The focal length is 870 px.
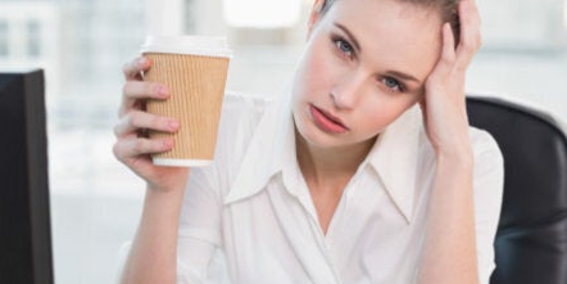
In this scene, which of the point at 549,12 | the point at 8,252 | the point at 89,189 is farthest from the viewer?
the point at 89,189

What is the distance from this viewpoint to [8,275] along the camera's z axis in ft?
2.39

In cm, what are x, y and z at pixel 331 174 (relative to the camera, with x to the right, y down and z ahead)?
(8, 5, 144)

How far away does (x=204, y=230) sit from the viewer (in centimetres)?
139

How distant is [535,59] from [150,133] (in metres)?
1.71

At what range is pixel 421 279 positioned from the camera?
124cm

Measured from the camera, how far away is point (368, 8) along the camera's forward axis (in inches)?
47.9

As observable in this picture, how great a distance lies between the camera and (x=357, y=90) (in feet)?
3.86

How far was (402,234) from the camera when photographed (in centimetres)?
137

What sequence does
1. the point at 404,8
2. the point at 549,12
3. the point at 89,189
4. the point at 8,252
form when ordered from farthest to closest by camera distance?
the point at 89,189, the point at 549,12, the point at 404,8, the point at 8,252

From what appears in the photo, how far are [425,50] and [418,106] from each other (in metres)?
0.24

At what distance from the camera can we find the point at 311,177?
1436 mm

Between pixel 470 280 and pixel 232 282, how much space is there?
0.40 metres

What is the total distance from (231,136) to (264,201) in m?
0.12

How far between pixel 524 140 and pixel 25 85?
900 millimetres

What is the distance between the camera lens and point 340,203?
1389 mm

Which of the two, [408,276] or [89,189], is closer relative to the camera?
[408,276]

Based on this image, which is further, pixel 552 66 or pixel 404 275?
pixel 552 66

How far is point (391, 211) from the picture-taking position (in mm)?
1384

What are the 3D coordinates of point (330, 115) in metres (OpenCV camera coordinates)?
(0.06, -0.04, 1.20)

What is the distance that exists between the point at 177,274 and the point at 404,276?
35 centimetres

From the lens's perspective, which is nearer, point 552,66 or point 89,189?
point 552,66

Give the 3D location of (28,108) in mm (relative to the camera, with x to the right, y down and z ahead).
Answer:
(-213, -28, 722)
